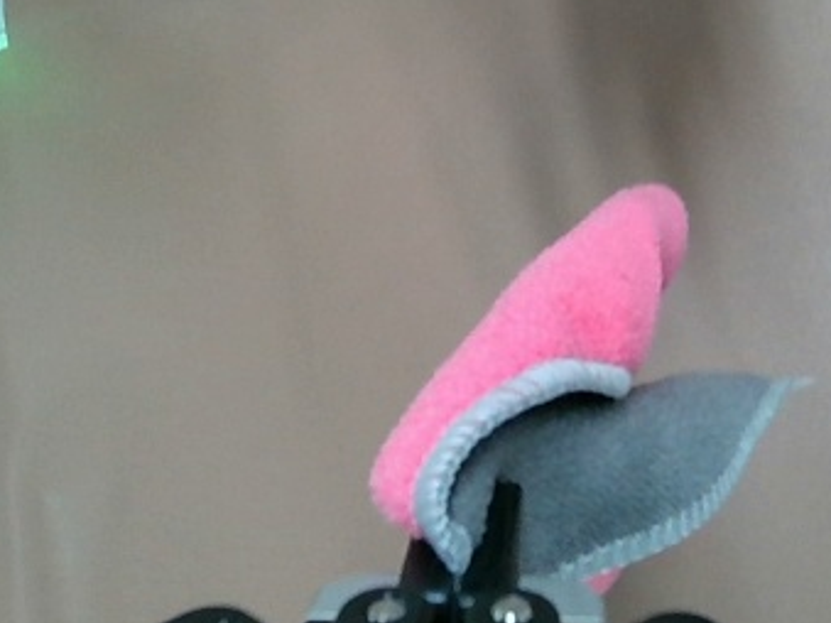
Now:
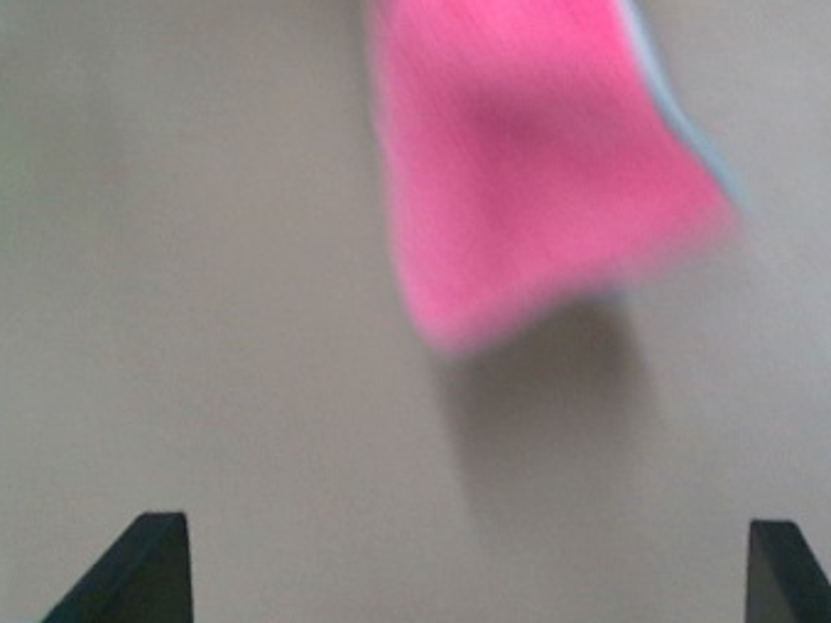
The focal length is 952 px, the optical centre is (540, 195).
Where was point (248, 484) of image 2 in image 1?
[339, 413]
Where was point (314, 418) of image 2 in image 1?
[404, 353]
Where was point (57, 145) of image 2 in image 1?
[155, 79]
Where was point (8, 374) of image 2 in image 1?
[108, 297]
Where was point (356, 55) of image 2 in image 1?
[451, 0]
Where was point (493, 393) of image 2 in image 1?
hidden
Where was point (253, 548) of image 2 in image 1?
[343, 474]
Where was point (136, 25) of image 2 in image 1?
out of view
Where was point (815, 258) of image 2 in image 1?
out of view
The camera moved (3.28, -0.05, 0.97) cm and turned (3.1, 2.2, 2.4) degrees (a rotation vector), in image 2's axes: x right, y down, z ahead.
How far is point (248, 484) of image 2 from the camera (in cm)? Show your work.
In image 1: (339, 413)
Lens distortion: small
With the camera's turn undone = (339, 413) rotated by (-3.1, -2.2, -2.4) degrees = (308, 479)
Disparity in x = 308 - 248 = 60 px
Pixels from centre = 308 - 540 = -232 px
Depth = (focal length * move right - pixels from centre * move ahead) / disparity = (952 * 3.28 - (-232) * 0.97) / 60 = (3122.56 - (-225.04)) / 60 = 3347.6 / 60 = 55.8 cm
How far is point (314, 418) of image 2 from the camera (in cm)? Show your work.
In image 1: (404, 353)
Lens distortion: small
With the camera's turn undone = (404, 353) rotated by (-3.1, -2.2, -2.4) degrees = (373, 414)
Disparity in x = 373 - 314 = 59 px
Pixels from centre = 373 - 540 = -167 px
Depth = (focal length * move right - pixels from centre * move ahead) / disparity = (952 * 3.28 - (-167) * 0.97) / 59 = (3122.56 - (-161.99)) / 59 = 3284.55 / 59 = 55.7 cm
